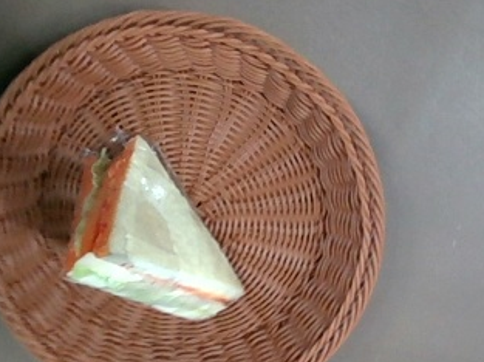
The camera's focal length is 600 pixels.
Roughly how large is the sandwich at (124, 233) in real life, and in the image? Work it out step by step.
True span ≈ 12.5 cm
Edge pixels: (82, 170), (179, 316)
Span in pixels = √((179 − 82)² + (316 − 170)²) = 175 px
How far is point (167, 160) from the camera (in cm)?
43.9
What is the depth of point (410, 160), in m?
0.456
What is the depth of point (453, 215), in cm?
46.7
